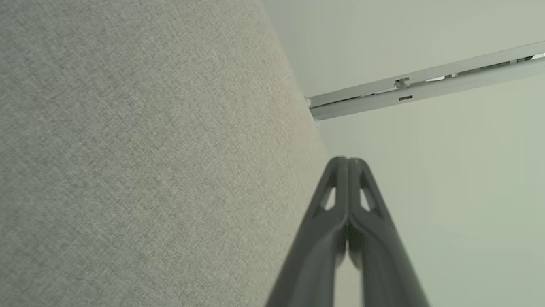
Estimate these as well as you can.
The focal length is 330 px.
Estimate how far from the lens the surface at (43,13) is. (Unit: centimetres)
roughly 17.4 centimetres
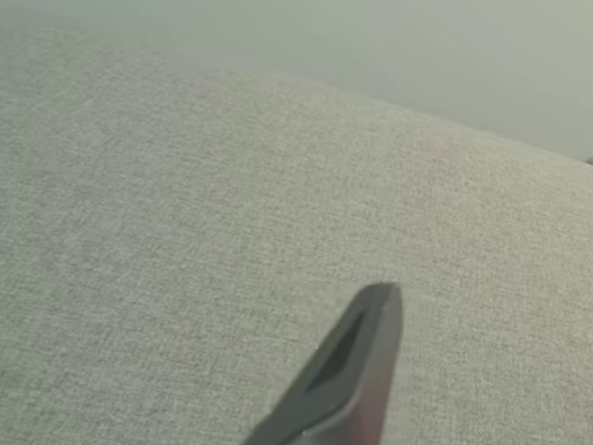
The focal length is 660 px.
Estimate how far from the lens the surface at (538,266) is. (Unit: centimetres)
roughly 35.0 centimetres
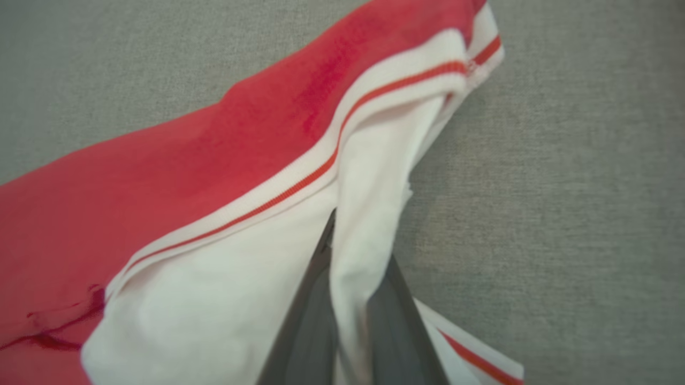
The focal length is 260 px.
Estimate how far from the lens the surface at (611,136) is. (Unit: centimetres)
roughly 9.7 centimetres
